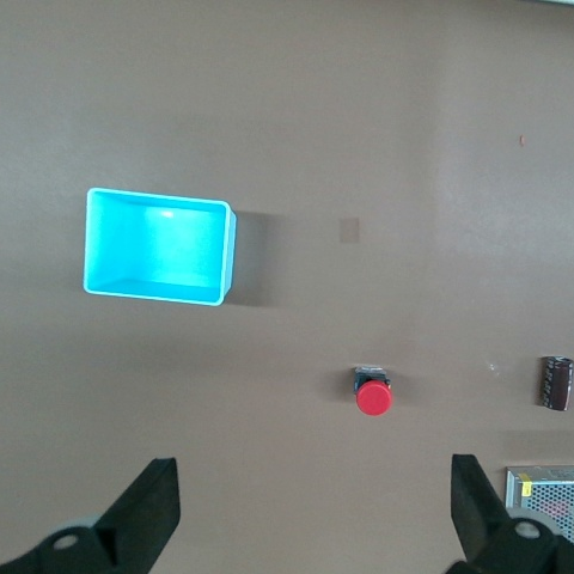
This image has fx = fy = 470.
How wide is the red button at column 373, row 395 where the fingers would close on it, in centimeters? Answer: 3.7
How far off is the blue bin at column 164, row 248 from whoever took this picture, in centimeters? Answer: 54.7
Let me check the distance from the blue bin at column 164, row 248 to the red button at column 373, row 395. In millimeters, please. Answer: 298
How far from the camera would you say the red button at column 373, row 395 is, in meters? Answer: 0.501
